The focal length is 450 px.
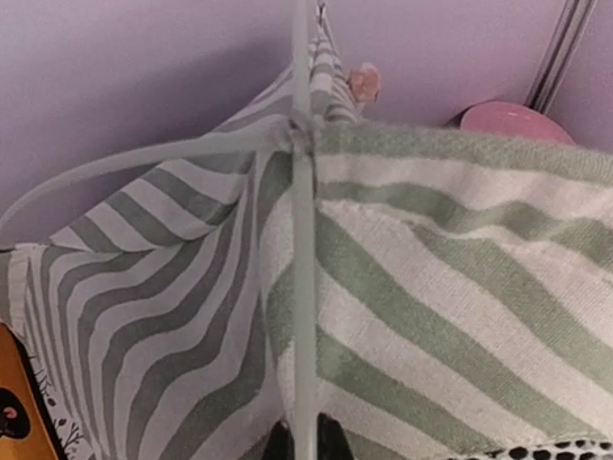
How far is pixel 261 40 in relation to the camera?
38.1cm

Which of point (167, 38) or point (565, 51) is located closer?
point (167, 38)

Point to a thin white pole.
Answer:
(306, 299)

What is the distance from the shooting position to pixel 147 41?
329 millimetres

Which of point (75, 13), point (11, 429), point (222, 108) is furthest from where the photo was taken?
point (222, 108)

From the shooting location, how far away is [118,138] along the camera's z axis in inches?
15.20

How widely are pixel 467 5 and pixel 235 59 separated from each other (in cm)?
28.6

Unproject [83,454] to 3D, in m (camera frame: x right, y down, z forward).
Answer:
(-0.200, 0.203, 0.336)

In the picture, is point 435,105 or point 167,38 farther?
point 435,105

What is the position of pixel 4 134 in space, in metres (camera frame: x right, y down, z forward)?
(-0.260, -0.079, 0.319)

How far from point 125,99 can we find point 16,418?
11.96 inches

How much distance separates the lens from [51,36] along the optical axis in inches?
11.11

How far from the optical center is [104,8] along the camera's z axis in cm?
28.9

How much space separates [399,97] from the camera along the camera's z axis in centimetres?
53.0

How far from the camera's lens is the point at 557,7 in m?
0.527

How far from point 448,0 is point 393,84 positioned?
0.121 meters

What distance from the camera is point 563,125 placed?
0.657 m

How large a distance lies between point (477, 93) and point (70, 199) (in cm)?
54.9
